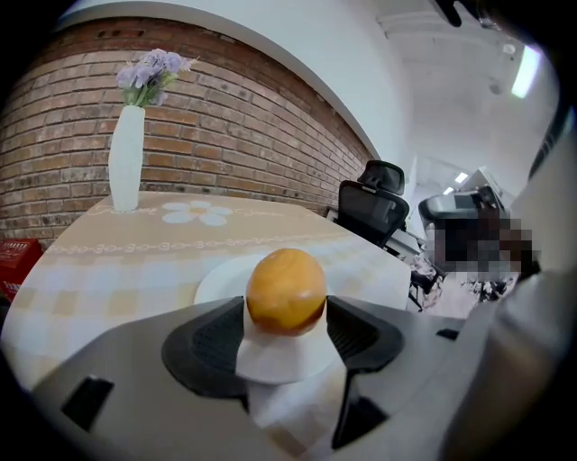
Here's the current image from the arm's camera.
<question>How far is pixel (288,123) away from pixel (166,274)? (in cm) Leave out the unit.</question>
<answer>82.6</answer>
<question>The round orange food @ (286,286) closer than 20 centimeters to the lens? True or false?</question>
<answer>true</answer>
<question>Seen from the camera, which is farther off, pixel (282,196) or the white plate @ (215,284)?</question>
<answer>pixel (282,196)</answer>
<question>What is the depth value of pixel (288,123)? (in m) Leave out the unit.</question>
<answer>0.631</answer>
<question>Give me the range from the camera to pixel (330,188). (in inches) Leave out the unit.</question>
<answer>44.0</answer>
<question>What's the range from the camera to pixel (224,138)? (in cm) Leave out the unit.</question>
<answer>49.3</answer>
